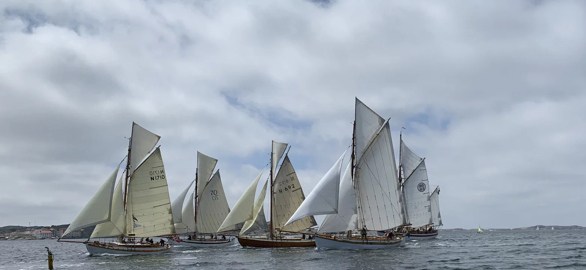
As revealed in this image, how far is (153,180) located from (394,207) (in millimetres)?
29610

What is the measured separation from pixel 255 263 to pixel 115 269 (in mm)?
11706

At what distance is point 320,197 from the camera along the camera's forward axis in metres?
51.1

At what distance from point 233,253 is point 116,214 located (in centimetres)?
1469

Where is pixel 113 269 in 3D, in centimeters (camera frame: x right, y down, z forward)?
(-1479, 1113, 3839)

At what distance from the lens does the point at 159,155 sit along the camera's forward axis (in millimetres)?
56686

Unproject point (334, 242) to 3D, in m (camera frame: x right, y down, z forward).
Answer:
(4.75, 12.36, 52.96)

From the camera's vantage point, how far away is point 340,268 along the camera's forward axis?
3505 centimetres

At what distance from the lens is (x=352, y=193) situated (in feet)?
179

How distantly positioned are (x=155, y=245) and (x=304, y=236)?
64.9 feet

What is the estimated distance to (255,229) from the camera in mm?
68915

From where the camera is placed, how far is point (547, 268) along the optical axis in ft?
117

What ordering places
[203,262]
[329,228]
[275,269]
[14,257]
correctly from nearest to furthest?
1. [275,269]
2. [203,262]
3. [329,228]
4. [14,257]

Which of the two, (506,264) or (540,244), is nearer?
(506,264)

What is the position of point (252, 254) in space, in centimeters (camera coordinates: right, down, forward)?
(-456, 1357, 5223)

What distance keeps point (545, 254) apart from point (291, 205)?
32.9 metres

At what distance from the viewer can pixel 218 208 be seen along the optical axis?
79200 mm

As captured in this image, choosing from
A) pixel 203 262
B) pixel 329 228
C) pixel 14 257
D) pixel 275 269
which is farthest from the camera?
pixel 14 257

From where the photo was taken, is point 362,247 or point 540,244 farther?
point 540,244

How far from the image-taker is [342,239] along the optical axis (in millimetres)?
52474

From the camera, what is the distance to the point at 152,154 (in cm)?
5618

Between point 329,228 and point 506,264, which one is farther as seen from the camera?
point 329,228

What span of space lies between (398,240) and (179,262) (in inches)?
1096
